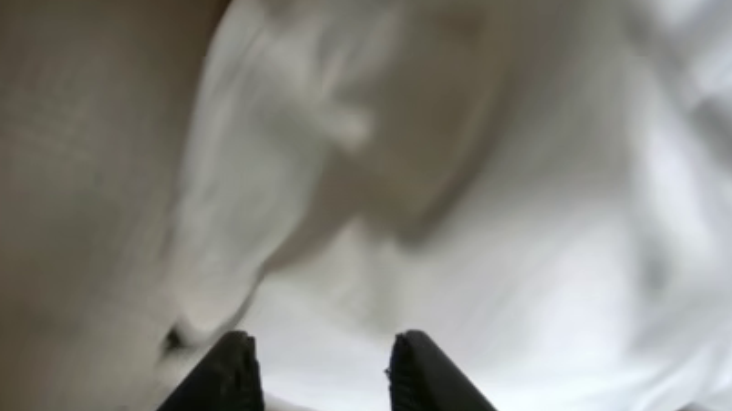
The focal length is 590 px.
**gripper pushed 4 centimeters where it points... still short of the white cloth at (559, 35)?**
yes

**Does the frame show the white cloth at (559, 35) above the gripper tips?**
yes

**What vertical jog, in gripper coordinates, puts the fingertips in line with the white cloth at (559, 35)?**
2.9 centimeters up

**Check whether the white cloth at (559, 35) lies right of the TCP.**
yes

